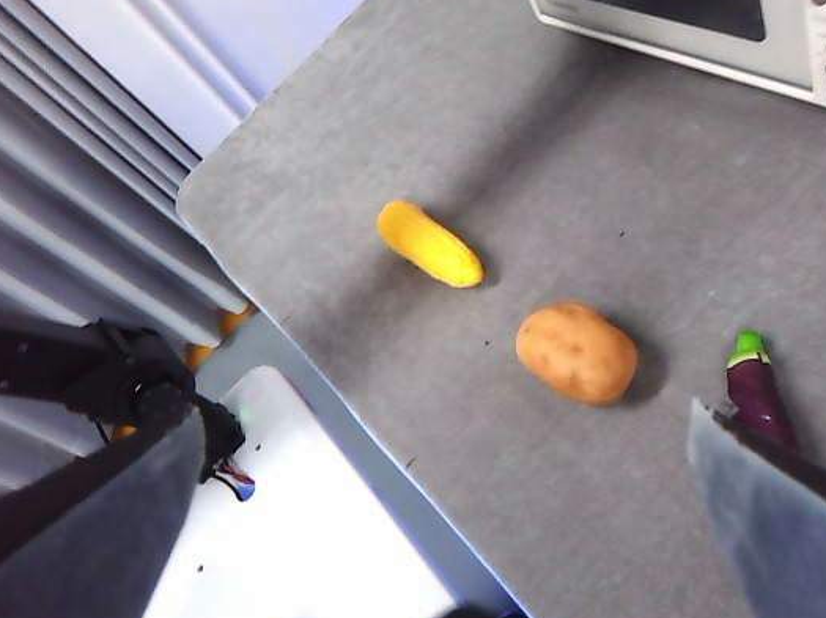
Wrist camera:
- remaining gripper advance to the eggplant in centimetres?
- 26.6 centimeters
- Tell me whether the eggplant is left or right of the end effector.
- right
